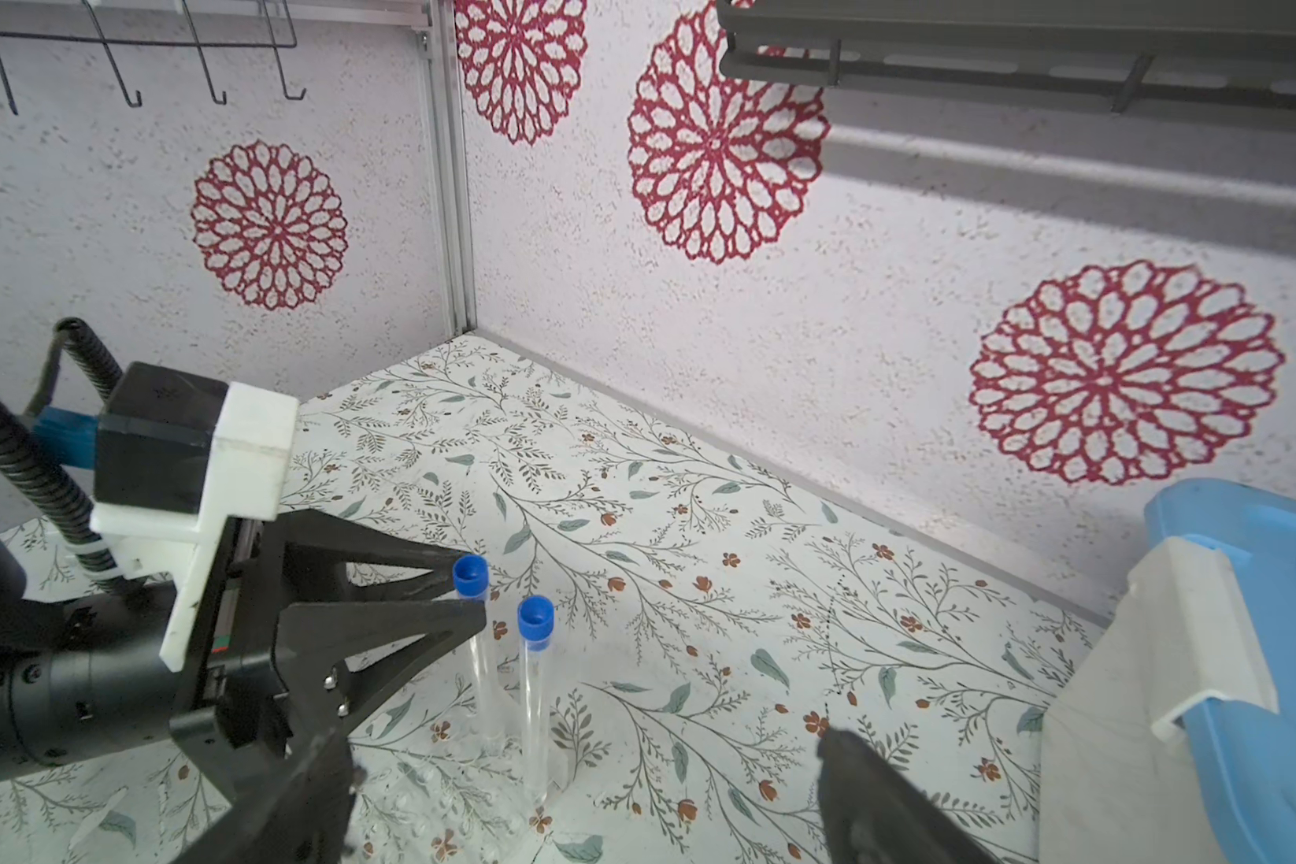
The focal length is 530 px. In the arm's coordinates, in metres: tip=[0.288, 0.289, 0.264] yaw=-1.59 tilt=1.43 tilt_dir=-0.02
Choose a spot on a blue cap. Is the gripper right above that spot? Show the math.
Blue cap: pixel (536, 612)
Going straight down, the gripper lands: below the picture
Gap right in the picture ~ -0.018 m
Gap up in the picture ~ 0.103 m
Picture right, in the arm's axes = (cos(yaw), sin(yaw)) = (cos(-1.59), sin(-1.59)) = (-0.019, -1.000)
Picture up, in the arm's axes = (-sin(yaw), cos(yaw)) = (1.000, -0.019)
Move = gap right * picture right + gap up * picture up = -0.018 * (-0.019, -1.000) + 0.103 * (1.000, -0.019) = (0.103, 0.016) m
Target = tip + move = (0.288, 0.289) + (0.103, 0.016) = (0.391, 0.305) m
Length of the move = sqrt(0.103**2 + 0.016**2) = 0.104 m
Lined up (within 0.02 m)? 0.104 >= 0.02, so no
